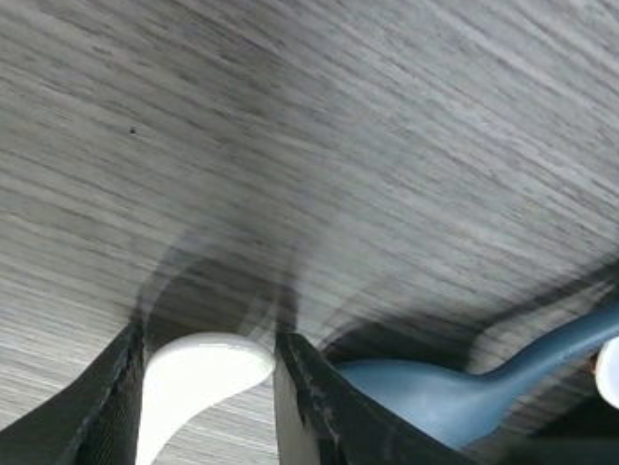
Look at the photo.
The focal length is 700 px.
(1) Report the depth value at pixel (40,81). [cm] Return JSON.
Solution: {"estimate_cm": 10.1}
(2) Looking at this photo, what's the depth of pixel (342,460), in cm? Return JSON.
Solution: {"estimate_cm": 7.9}
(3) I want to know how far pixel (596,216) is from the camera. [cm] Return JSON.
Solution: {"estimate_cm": 13.6}
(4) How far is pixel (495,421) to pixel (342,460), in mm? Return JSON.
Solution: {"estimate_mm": 86}
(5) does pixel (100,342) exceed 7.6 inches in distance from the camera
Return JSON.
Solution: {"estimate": false}
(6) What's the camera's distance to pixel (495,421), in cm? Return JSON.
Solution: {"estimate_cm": 15.5}
